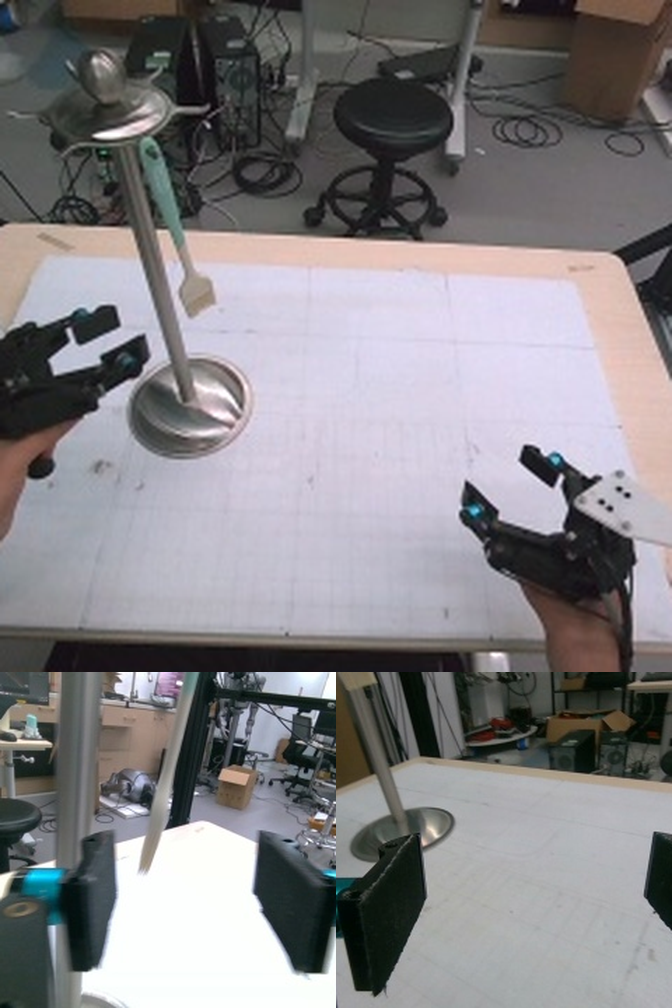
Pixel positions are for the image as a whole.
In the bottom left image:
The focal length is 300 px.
the spot at pixel column 331, row 818–the spatula near column 164, row 790 distance:
249.8 cm
the spot at pixel column 136, row 906 depth:
44.9 cm
estimated depth of the spatula near column 164, row 790:
13.2 cm
camera depth of the spot at pixel column 208, row 700:
134.4 cm
true distance the spot at pixel column 50, row 766 to the spot at pixel column 136, row 906:
246.7 cm
depth reading for the spot at pixel column 50, row 766:
259.6 cm
